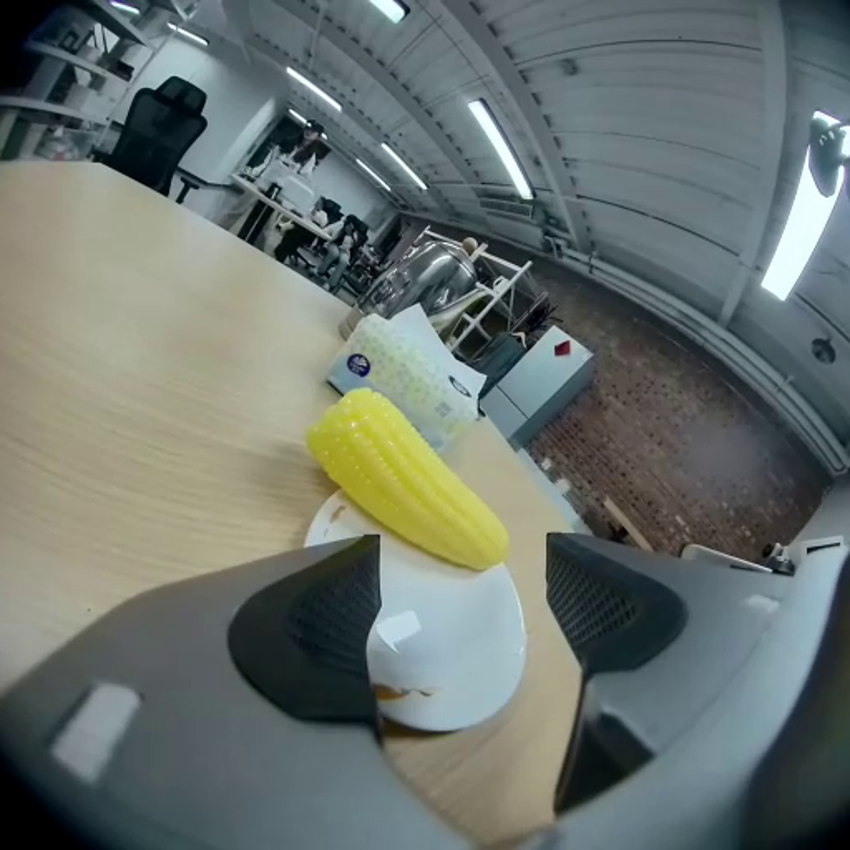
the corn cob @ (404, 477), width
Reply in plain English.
The corn cob @ (404, 477) is roughly 4.6 cm across.
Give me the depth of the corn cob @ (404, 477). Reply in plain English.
The camera is separated from the corn cob @ (404, 477) by 11.8 cm.
